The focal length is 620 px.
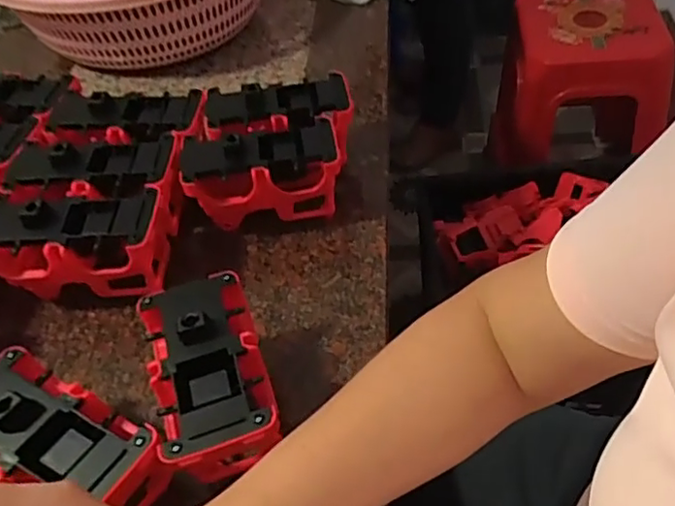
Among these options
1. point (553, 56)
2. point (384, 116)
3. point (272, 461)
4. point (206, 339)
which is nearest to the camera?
point (272, 461)

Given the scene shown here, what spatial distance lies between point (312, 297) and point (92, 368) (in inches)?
8.18

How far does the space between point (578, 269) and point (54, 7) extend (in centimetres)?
75.6

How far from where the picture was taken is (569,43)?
46.04 inches

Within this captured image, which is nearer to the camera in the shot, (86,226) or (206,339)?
(206,339)

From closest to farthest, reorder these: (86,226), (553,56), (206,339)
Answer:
(206,339) < (86,226) < (553,56)

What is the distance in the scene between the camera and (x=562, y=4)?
1.25 meters

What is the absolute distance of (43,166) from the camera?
26.11 inches

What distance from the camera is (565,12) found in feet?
4.04

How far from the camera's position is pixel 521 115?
133.2 cm

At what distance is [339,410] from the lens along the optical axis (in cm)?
32.4

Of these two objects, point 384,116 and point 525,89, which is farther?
point 525,89

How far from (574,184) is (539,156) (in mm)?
420

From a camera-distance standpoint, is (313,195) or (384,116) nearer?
(313,195)

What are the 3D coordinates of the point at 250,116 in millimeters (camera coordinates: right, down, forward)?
(-91, -148, 703)

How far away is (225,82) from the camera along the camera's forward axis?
0.90 metres

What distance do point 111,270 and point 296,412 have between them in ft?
0.71

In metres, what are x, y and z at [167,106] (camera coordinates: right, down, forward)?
(-0.182, -0.160, 0.725)

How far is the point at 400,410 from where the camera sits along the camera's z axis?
0.32m

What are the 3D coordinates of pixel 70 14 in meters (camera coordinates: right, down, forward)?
(-0.319, -0.290, 0.830)

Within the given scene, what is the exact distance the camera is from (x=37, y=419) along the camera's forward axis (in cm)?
46.6

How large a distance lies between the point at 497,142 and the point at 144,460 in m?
1.26

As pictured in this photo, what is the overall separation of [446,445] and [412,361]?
5.2cm
